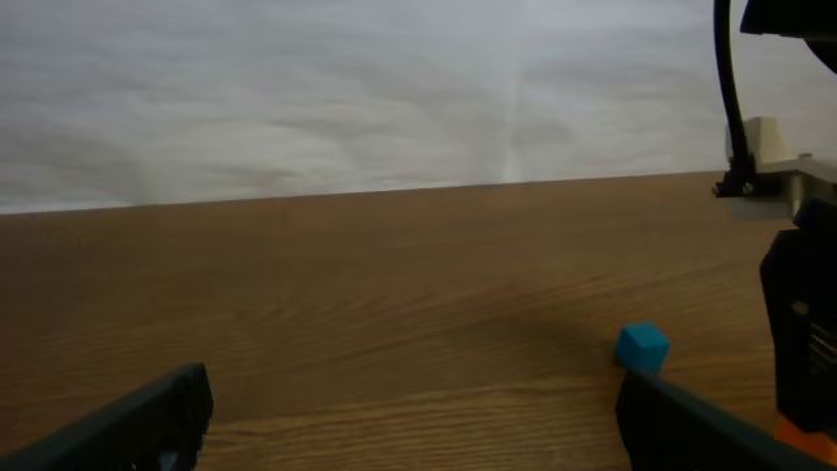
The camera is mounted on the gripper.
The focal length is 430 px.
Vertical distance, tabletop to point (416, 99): 13.8 cm
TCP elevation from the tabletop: 18.1 cm
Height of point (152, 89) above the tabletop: 16.3 cm
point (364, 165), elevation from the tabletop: 4.4 cm
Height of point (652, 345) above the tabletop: 2.8 cm
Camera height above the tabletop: 25.9 cm
